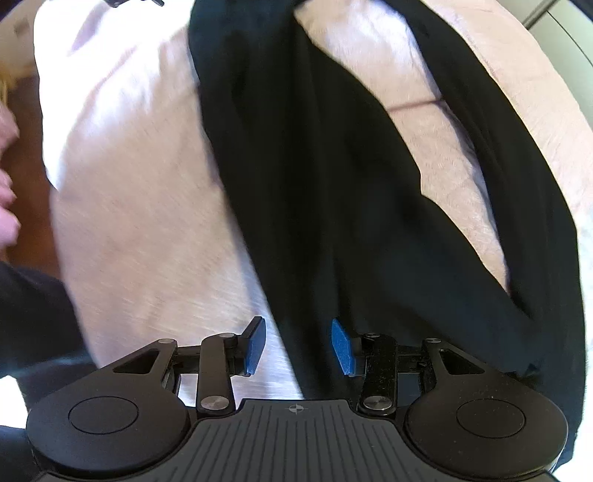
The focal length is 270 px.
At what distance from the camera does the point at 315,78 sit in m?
0.228

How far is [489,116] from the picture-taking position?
10.77 inches

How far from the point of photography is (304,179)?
20.1 centimetres

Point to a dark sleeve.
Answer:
(33, 315)

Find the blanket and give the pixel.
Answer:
[141, 185]

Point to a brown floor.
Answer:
(29, 244)

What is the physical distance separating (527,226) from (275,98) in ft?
0.992

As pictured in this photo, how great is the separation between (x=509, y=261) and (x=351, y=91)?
0.238 metres

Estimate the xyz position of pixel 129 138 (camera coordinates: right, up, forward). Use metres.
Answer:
(-0.146, 0.110, 0.203)

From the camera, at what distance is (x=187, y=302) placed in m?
0.191

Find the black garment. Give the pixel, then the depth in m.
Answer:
(315,185), 0.200 m

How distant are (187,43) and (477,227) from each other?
36.2 centimetres

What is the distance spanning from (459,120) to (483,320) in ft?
0.770

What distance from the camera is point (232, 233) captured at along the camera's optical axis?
0.198m

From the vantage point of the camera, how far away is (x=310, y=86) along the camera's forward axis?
0.219m

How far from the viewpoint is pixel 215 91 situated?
0.206m

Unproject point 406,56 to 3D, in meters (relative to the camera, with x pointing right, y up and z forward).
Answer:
(0.155, 0.272, 0.273)

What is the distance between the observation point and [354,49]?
0.838 feet
